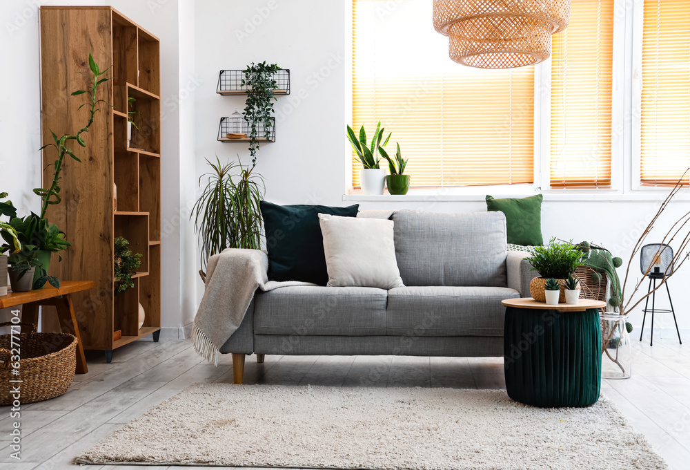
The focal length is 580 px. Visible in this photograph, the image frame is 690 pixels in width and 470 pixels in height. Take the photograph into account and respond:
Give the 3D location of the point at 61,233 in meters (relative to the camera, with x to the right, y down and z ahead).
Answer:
(-1.61, -0.01, 3.31)

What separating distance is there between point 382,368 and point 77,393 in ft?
4.99

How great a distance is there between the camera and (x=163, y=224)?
397 cm

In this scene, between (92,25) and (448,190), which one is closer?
(92,25)

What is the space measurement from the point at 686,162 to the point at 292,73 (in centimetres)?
294

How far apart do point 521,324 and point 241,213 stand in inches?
87.7

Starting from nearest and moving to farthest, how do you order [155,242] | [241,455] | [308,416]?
[241,455]
[308,416]
[155,242]

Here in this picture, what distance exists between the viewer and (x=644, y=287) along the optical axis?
4117 mm

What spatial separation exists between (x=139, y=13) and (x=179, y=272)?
5.89 feet

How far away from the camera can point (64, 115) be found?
10.7 ft

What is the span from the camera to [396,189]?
4.31 metres

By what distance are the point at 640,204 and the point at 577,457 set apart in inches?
112

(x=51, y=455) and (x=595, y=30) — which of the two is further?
(x=595, y=30)

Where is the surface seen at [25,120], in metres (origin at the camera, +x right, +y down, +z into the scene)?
(-1.71, -0.61, 3.13)

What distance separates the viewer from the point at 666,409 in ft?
7.82

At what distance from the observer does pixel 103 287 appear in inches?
129

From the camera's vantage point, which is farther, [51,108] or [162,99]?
[162,99]

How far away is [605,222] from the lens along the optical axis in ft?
13.7

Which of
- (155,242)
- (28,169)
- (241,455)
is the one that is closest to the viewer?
(241,455)

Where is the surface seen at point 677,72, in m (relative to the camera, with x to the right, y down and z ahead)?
(2.39, -1.17, 4.20)

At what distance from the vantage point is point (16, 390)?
2.39 m

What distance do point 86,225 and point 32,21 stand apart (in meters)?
1.16

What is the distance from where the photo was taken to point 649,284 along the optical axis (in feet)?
13.1
